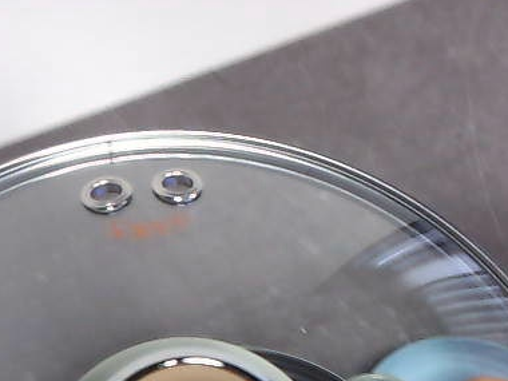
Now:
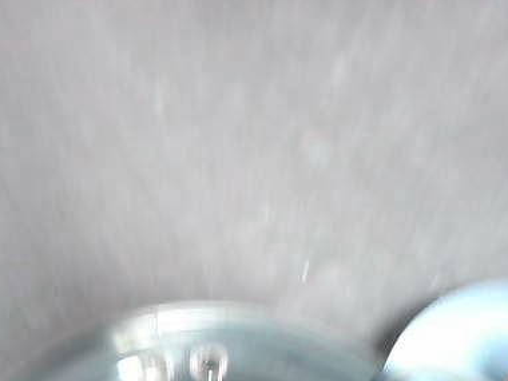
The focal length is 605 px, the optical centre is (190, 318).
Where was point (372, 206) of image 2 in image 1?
[351, 279]
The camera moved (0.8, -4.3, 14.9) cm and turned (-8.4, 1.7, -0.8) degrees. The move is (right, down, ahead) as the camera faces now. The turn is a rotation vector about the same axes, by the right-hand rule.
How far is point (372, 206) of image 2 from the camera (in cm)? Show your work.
In image 1: (351, 279)
Lens distortion: small
Without the rotation = (351, 279) rotated by (8.4, -1.7, 0.8) degrees = (336, 191)
Shift in x = 336 - 372 = -36 px
Pixels from centre = 336 - 190 = 146 px
Depth = (focal length * move right - pixels from centre * move ahead) / shift = (605 * 0.8 - 146 * 14.9) / (-36) = (484 - 2175.4) / (-36) = -1691.4 / (-36) = 47.0 cm
